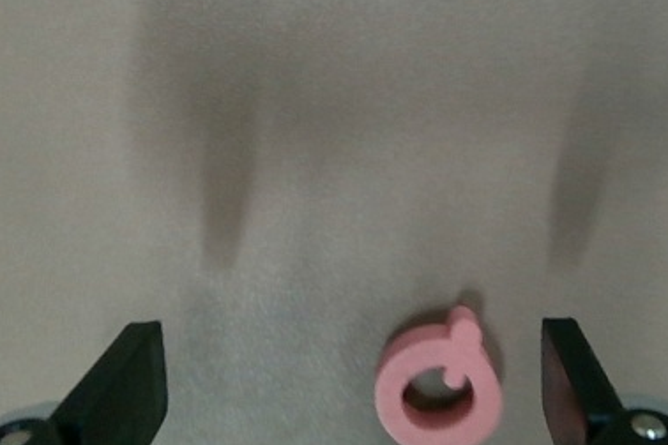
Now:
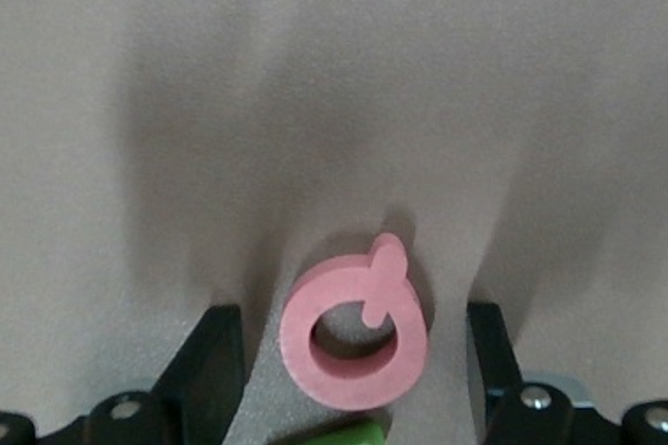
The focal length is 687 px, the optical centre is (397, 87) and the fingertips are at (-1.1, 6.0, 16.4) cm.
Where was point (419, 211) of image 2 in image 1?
[486, 282]
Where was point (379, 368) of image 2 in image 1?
[460, 420]
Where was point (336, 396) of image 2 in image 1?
out of view
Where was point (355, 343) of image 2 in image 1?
[436, 398]
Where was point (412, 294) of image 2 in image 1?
[486, 358]
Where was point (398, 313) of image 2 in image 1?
[474, 374]
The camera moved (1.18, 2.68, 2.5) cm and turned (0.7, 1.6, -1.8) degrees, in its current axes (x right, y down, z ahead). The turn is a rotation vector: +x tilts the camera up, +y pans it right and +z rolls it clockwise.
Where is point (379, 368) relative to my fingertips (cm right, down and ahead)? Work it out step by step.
In image 1: (460, 420)
Lens distortion: small
Corrected for the turn = (460, 420) rotated by (-0.7, -1.6, 1.8) degrees = (430, 431)
Parallax in y = 431 - 368 = 63 px
Pixels from centre = 431 - 87 = 344 px
Depth = (focal length · move down - pixels from centre · move ahead) / parallax = (687 · 2.68 - 344 · 2.5) / 63 = (1841.16 - 860) / 63 = 981.16 / 63 = 15.6 cm
Right of the camera = (x - centre x) · depth / focal length = (379 - 397) · 15.6 / 687 = -0.4 cm
Down from the camera = (y - centre y) · depth / focal length = (368 - 87) · 15.6 / 687 = 6.4 cm
Offset = (right, down, depth) - fingertips = (-0.4, 6.4, 15.6) - (-1.1, 6.0, 16.4) = (0.7, 0.4, -0.8) cm
If I closed now, would that point be between the fingertips? yes
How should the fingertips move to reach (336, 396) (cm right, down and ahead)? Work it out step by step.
In image 1: out of view, so can't triangulate
Depth by eye ≈ 14.7 cm
Right of the camera = (x - centre x) · depth / focal length = (336 - 397) · 14.7 / 687 = -1.3 cm
Down from the camera = (y - centre y) · depth / focal length = (396 - 87) · 14.7 / 687 = 6.6 cm
Offset = (right, down, depth) - fingertips = (-1.3, 6.6, 14.7) - (-1.1, 6.0, 16.4) = (-0.2, 0.6, -1.7) cm
If I closed now, would that point be between the fingertips? yes
